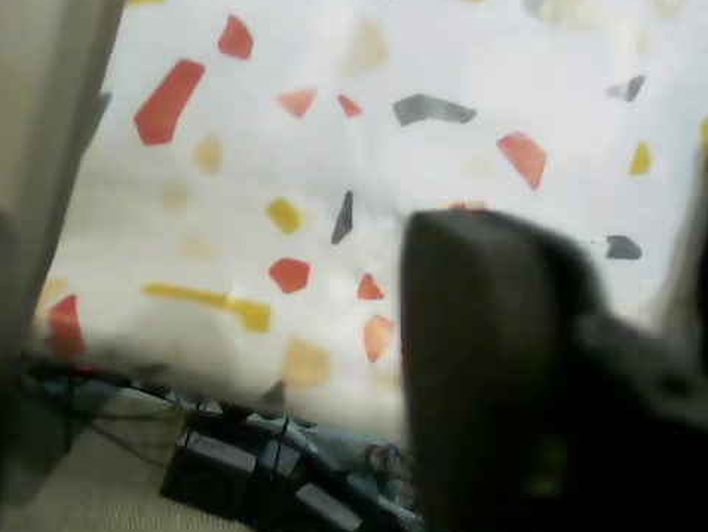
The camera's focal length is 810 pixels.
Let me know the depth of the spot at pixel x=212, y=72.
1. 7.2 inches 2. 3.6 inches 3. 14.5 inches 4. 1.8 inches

1. 7.2 inches

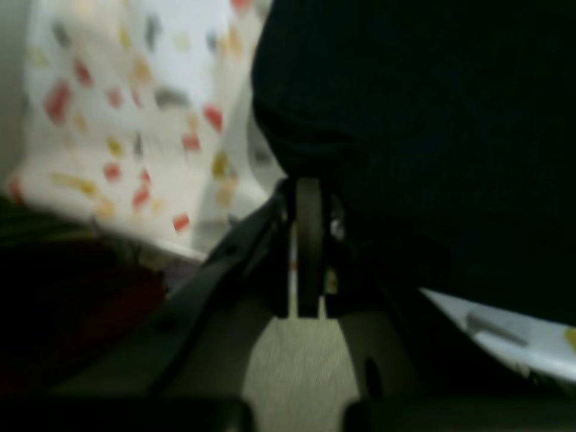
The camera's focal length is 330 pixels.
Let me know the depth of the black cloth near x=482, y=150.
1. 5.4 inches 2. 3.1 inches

1. 5.4 inches

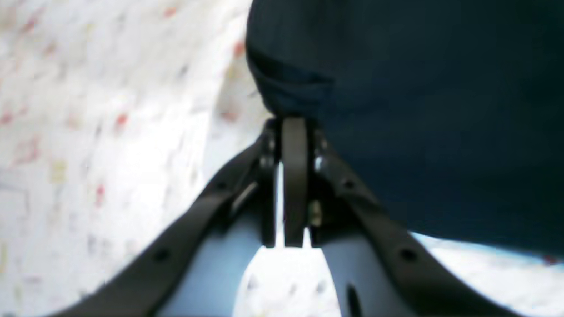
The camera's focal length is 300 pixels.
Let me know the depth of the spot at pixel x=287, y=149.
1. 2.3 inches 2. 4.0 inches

2. 4.0 inches

